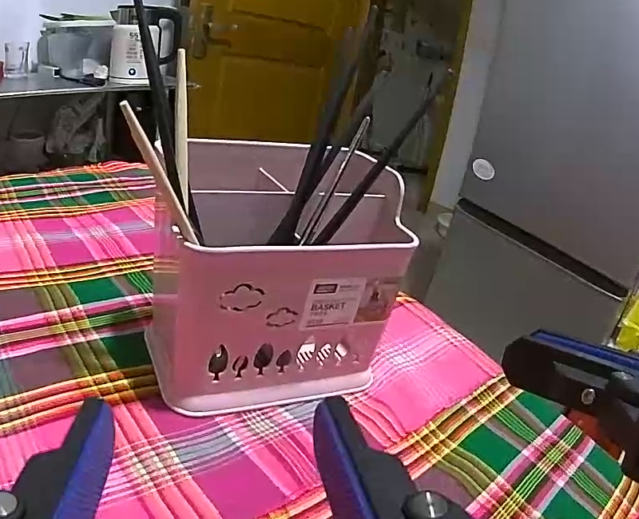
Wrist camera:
Between pixel x=287, y=208 and pixel x=2, y=256, the one lying at greater depth is pixel x=2, y=256.
Given pixel x=554, y=501 and pixel x=401, y=18, the farther one from the lens is pixel x=401, y=18.
Measured from the camera, pixel x=275, y=513 is 9 inches away.
Comparing how far pixel x=504, y=111 and pixel x=89, y=257 are from the camera, the nearer is pixel x=89, y=257.
